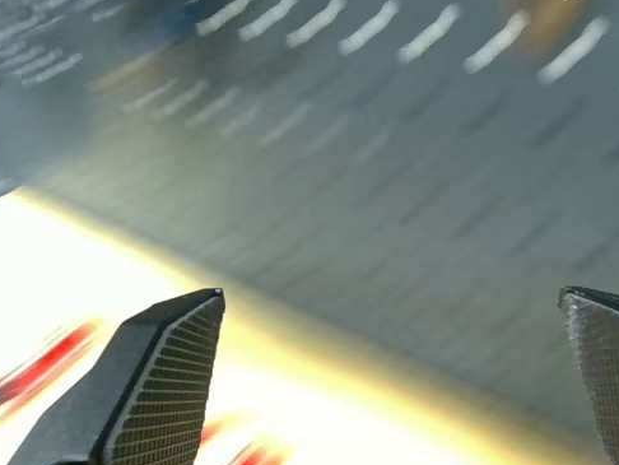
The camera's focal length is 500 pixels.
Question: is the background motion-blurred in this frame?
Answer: Yes, heavily blurred

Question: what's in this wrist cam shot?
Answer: Two dark, ridged gripper fingers are open in front of a blurry grey surface with rows of pale and dark streaks, with a bright, overexposed area with red streaks at lower left.

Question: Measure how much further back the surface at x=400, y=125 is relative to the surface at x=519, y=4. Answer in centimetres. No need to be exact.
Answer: 4

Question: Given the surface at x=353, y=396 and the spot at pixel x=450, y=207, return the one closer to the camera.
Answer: spot at pixel x=450, y=207

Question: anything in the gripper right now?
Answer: No, nothing between the jaws

